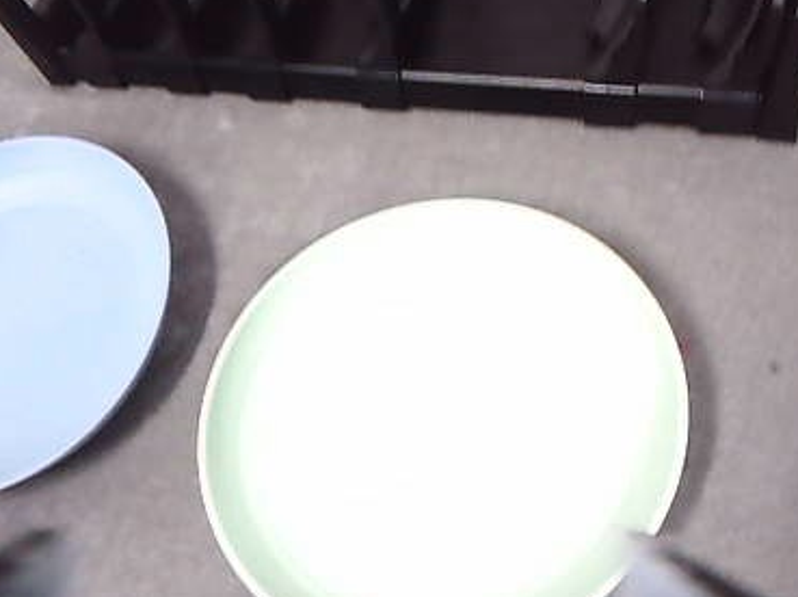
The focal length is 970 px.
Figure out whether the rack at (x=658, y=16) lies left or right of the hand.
Right.
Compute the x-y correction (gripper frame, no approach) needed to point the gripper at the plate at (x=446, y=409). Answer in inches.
Right: 1.5 inches; down: 3.8 inches.
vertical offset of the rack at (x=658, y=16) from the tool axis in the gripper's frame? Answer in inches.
Up: 2.3 inches.
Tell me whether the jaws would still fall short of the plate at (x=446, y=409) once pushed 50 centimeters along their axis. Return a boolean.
False
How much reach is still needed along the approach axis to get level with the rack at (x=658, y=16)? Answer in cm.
37.0 centimeters.
